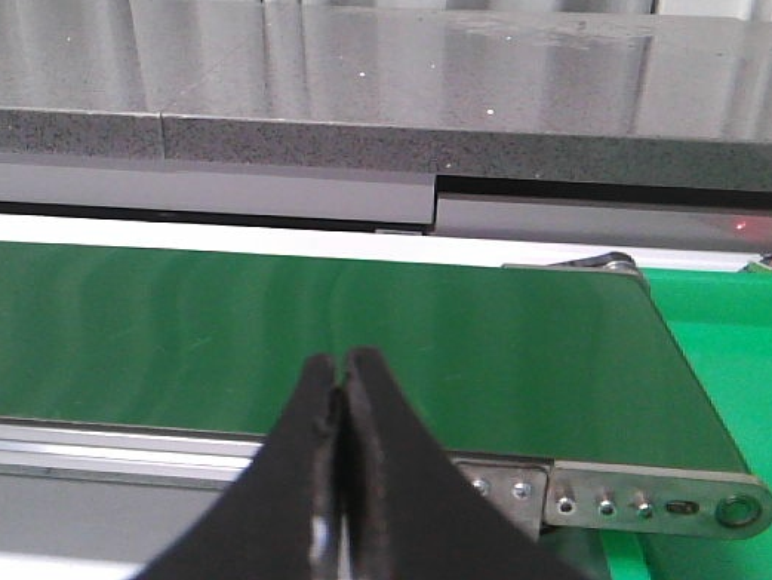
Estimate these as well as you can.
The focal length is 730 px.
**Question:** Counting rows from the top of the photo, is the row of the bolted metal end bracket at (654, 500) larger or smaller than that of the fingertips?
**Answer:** Larger.

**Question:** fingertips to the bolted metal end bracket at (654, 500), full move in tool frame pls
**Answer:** 11.3 centimeters to the right / 12.6 centimeters down / 12.0 centimeters forward.

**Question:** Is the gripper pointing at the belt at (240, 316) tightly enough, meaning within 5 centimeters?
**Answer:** No.

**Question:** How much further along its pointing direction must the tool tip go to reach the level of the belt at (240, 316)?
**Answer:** 22.2 centimeters.

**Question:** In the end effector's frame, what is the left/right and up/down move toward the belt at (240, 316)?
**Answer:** 5.3 centimeters to the left / 10.6 centimeters down.

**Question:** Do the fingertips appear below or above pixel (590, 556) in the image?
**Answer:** Above.

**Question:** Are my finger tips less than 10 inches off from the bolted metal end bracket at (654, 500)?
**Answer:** Yes.

